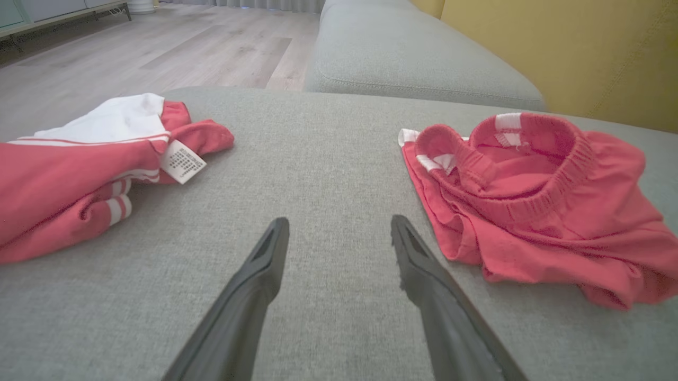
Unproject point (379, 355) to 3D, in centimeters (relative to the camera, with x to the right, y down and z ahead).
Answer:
(2.1, 8.0, 13.3)

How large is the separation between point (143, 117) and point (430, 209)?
247 millimetres

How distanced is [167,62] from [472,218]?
1860 millimetres

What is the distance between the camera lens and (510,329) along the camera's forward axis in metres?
0.14

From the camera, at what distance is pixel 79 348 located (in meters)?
0.13

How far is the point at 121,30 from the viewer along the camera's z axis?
188.9cm

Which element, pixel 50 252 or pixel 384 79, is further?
pixel 384 79

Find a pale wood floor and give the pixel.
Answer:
[186, 47]

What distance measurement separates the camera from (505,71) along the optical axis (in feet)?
1.98

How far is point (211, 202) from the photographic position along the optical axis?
0.634 feet

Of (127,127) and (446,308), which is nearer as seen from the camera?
(446,308)

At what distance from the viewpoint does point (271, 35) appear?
2.06m

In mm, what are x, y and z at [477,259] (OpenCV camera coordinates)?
(87, 36, 162)

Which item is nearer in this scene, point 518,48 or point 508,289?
point 508,289

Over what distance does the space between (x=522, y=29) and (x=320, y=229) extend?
2.989ft

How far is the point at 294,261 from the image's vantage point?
0.539 ft

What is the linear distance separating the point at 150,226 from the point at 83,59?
199.7 cm

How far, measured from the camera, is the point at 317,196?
0.20 meters
